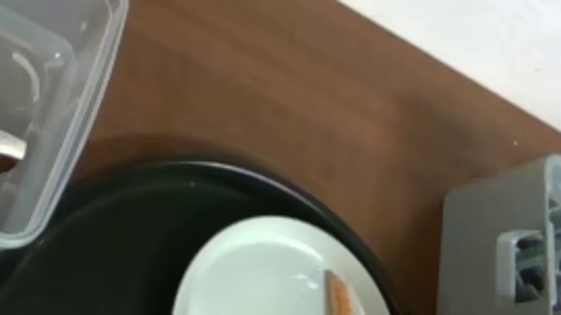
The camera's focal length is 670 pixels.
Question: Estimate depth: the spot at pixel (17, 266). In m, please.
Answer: 0.399 metres

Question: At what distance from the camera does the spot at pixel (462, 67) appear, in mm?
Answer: 739 millimetres

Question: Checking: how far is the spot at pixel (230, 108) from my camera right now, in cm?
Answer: 55.4 centimetres

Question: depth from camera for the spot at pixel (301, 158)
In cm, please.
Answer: 57.8 centimetres

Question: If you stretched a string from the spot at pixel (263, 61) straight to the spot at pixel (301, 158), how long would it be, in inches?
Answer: 3.6 inches

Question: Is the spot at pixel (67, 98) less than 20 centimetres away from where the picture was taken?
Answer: no

